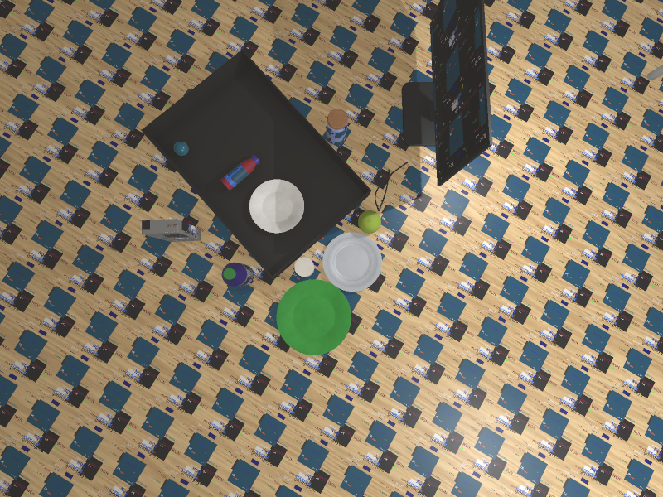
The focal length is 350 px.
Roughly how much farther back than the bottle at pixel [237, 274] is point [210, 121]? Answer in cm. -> approximately 18.8 centimetres
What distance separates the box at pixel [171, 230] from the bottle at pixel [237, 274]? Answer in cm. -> approximately 20.7 centimetres
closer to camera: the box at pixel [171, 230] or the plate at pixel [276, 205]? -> the box
